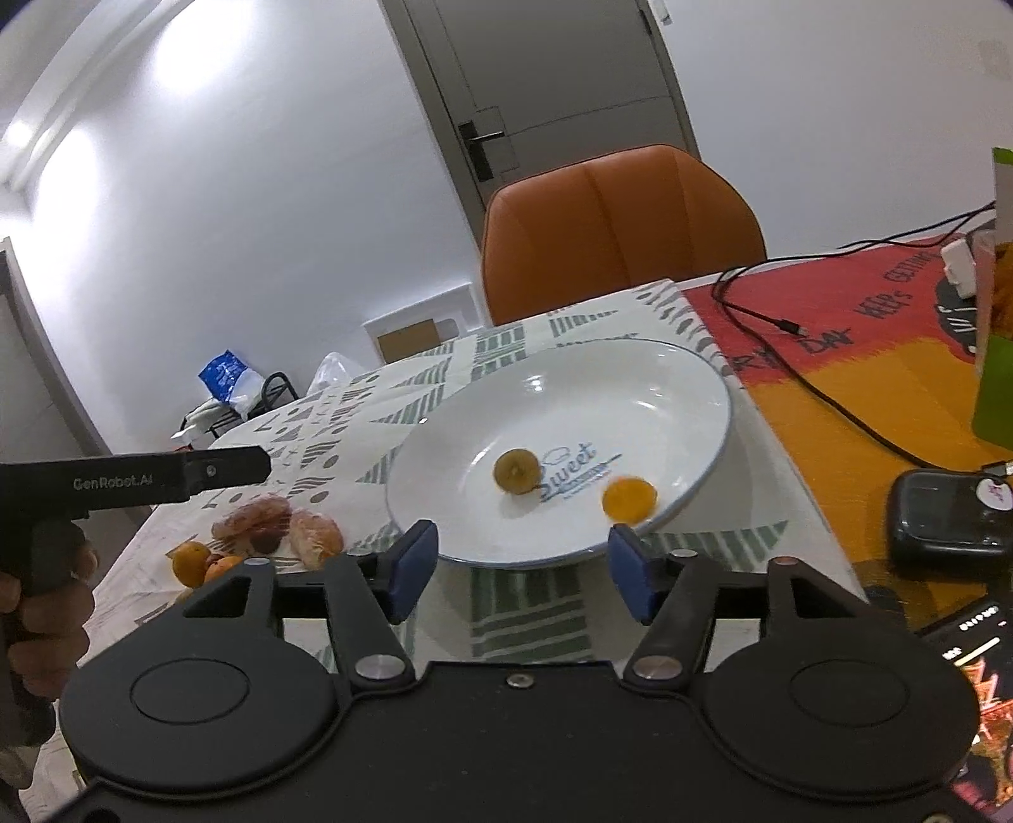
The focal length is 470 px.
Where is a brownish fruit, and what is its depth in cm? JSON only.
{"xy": [518, 473], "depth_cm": 27.1}
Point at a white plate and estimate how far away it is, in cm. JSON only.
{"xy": [603, 409], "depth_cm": 31.7}
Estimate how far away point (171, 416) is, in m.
2.021
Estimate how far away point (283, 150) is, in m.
1.437
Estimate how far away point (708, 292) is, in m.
0.463
